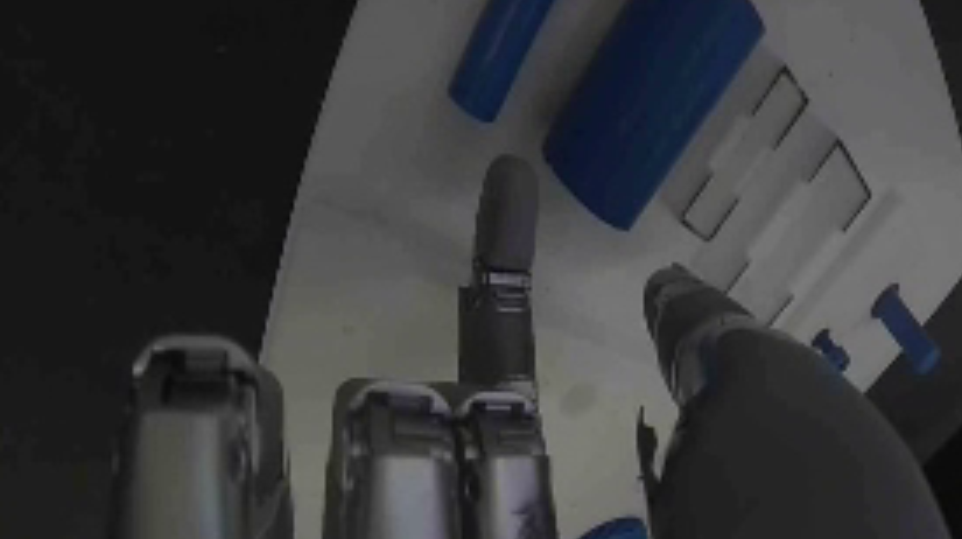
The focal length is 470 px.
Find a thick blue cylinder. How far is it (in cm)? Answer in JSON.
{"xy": [683, 33], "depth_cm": 10.6}
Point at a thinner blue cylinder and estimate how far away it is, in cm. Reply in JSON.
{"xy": [886, 306], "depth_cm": 23.1}
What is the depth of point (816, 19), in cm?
13.7
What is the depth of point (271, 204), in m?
0.13
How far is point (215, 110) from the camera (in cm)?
10.8
